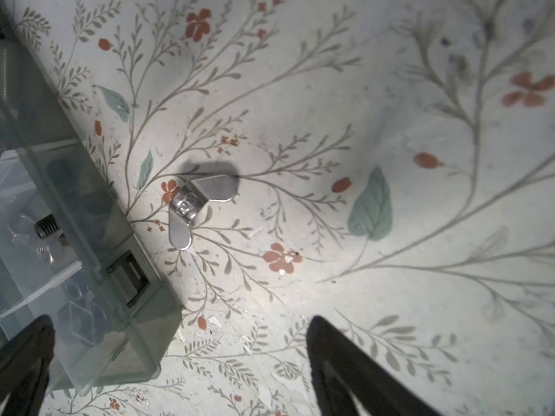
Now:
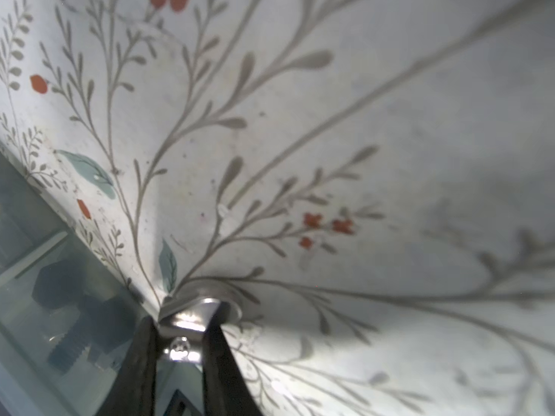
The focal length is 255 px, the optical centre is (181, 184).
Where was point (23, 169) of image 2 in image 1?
[56, 92]
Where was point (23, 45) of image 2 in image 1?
[104, 22]
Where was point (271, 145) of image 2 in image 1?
[216, 104]
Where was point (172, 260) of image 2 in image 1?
[150, 164]
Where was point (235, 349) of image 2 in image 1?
[170, 225]
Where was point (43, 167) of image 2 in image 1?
[77, 94]
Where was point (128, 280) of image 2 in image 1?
[111, 183]
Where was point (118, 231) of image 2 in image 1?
[119, 145]
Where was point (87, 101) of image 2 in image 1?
[133, 63]
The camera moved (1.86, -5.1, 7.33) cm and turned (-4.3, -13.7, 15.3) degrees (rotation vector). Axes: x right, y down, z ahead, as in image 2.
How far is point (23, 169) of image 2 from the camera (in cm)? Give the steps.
Match in image 1: (56, 92)
Lens distortion: small
With the camera's turn undone = (56, 92) rotated by (4.3, 13.7, -15.3) degrees = (102, 106)
Parallax in x = 102 - 23 = 79 px
Pixels from centre = 102 - 181 = -79 px
Depth = (focal length * move right - pixels from centre * move ahead) / parallax = (255 * 1.86 - (-79) * 7.33) / 79 = (474.3 - (-579.07)) / 79 = 1053.37 / 79 = 13.3 cm
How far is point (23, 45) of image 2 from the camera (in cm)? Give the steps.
Match in image 1: (104, 22)
Lens distortion: small, but non-square pixels can throw off triangulation
Depth: about 8.5 cm
